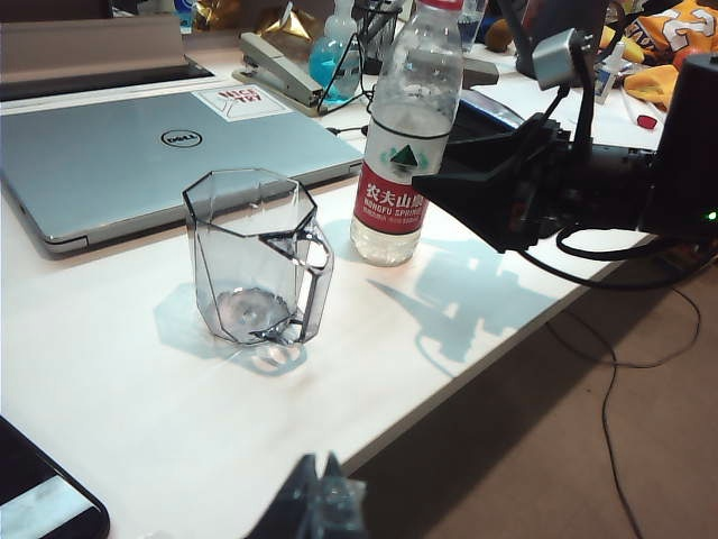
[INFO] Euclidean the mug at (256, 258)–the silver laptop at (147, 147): 278 mm.
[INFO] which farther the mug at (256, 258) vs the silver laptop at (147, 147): The silver laptop.
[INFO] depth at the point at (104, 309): 364 mm.
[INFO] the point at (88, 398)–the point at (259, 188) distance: 169 mm.
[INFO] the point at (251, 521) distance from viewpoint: 270 mm.
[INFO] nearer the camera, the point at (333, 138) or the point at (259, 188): The point at (259, 188).
